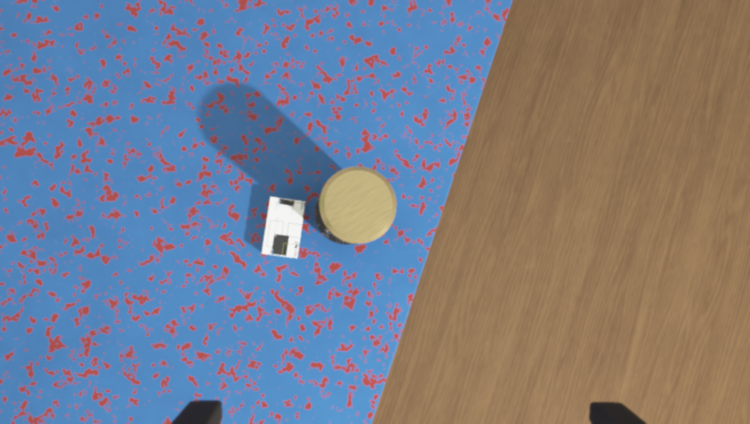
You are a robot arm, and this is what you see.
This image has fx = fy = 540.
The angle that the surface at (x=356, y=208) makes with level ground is 0 degrees.
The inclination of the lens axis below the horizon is 81 degrees.
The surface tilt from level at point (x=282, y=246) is 0 degrees.
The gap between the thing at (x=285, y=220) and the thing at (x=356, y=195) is 1.1 centimetres.
